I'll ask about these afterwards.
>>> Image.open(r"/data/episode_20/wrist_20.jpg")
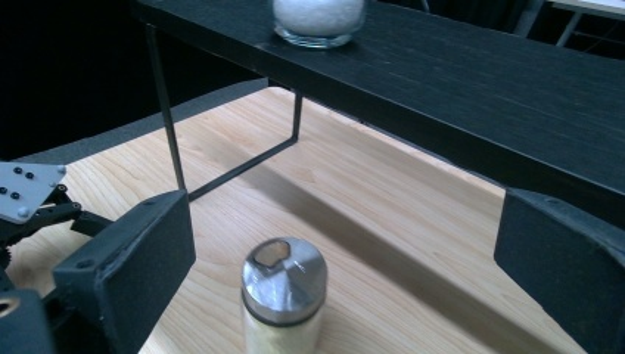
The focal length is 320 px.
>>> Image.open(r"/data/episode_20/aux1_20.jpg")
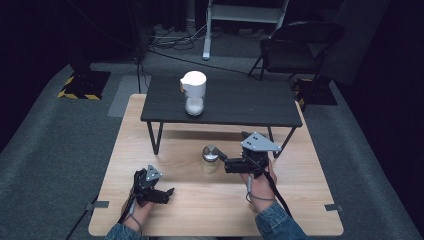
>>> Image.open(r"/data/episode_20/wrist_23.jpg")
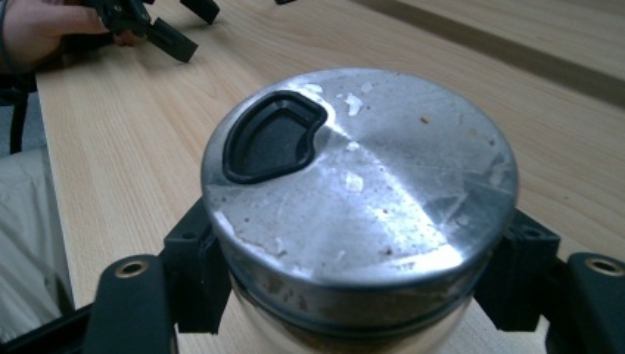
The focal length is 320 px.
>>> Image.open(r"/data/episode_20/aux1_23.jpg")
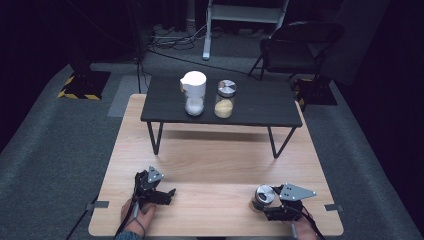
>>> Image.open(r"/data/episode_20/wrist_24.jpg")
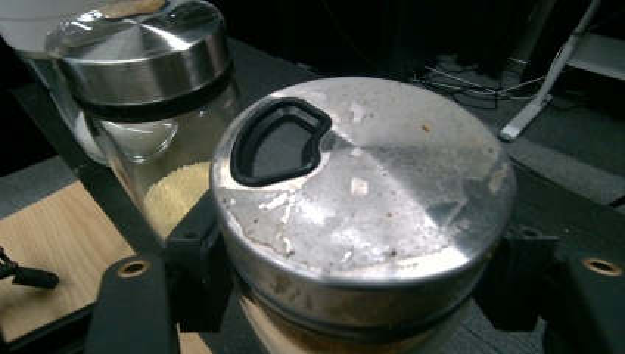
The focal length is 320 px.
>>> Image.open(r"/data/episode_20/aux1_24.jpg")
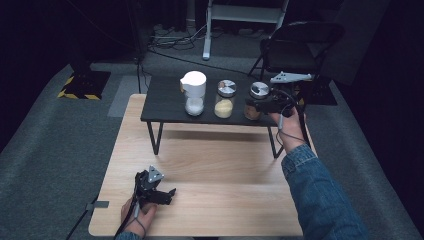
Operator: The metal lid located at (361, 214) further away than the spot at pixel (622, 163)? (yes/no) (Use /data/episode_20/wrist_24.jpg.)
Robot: no
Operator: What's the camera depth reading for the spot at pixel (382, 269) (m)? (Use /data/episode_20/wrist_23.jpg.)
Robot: Its depth is about 0.052 meters.
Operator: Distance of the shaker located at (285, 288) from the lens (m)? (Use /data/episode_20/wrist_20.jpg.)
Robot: Roughly 0.183 meters from the viewpoint.
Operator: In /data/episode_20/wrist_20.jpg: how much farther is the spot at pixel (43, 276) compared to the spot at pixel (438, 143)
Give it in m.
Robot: I'd say 0.133 meters.
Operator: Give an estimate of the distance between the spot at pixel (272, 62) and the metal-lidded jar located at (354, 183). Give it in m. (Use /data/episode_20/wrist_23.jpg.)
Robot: Around 0.275 meters, point to point.
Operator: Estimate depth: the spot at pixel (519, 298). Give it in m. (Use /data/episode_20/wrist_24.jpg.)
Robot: Maybe 0.074 meters.
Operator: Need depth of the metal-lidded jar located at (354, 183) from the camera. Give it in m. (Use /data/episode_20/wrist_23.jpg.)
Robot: 0.062 meters.
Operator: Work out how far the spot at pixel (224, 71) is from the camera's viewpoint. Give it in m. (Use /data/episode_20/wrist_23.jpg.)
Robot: Around 0.302 meters.
